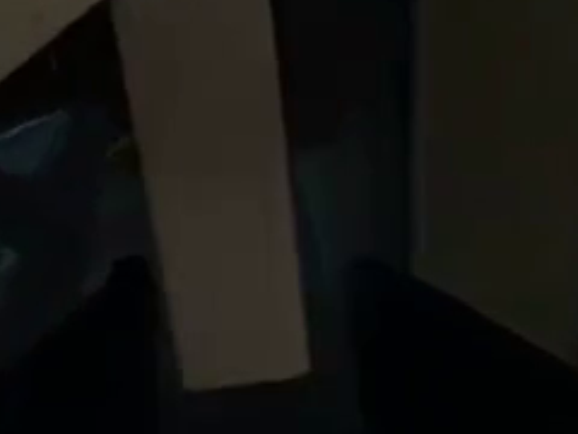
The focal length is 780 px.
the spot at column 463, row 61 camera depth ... 15.3 centimeters
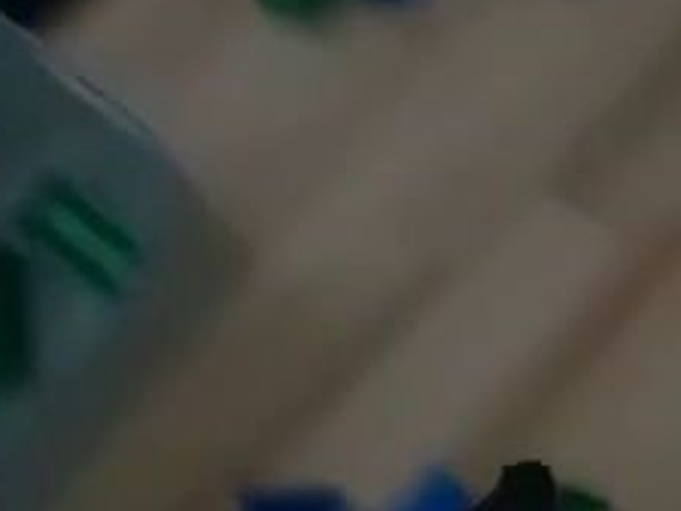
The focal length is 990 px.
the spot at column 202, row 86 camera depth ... 47.5 centimeters
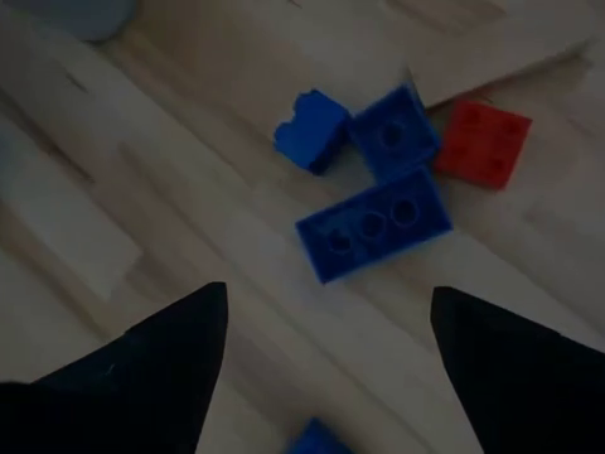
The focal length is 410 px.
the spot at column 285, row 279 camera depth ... 21.7 centimeters
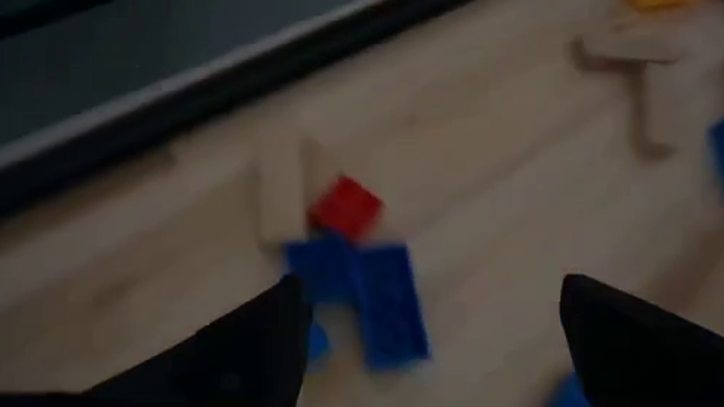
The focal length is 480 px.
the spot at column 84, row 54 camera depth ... 131.0 centimeters
